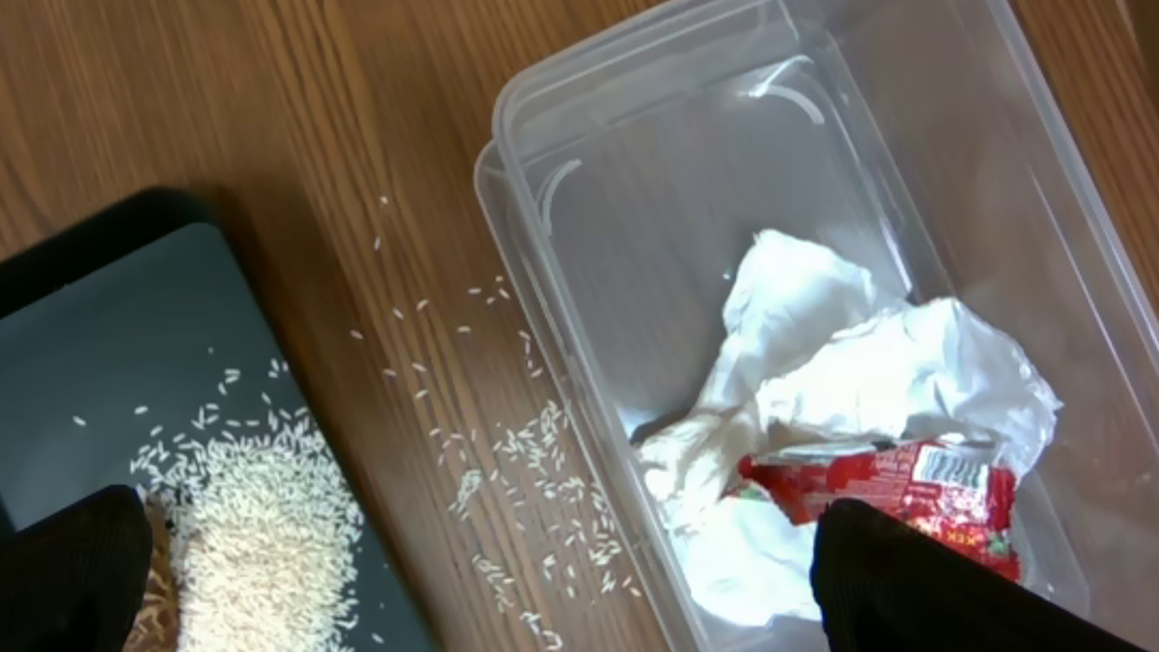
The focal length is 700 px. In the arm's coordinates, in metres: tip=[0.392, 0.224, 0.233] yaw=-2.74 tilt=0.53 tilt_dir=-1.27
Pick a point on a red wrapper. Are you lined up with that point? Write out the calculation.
Red wrapper: at (881, 483)
Where the gripper would land: (455, 390)
Gap right in the picture ≈ 0.178 m
Gap up in the picture ≈ -0.034 m
Picture right, in the arm's axes = (cos(yaw), sin(yaw)) = (cos(-2.74), sin(-2.74)) = (-0.920, -0.391)
Picture up, in the arm's axes = (-sin(yaw), cos(yaw)) = (0.391, -0.920)
Move = gap right · picture right + gap up · picture up = 0.178 · (-0.920, -0.391) + (-0.034) · (0.391, -0.920) = (-0.177, -0.038) m
Goal = tip + move = (0.392, 0.224) + (-0.177, -0.038) = (0.215, 0.186) m
Distance to move = √((-0.177)² + (-0.038)²) = 0.181 m
Lined up (within 0.02 m)? 0.181 ≥ 0.02, so no
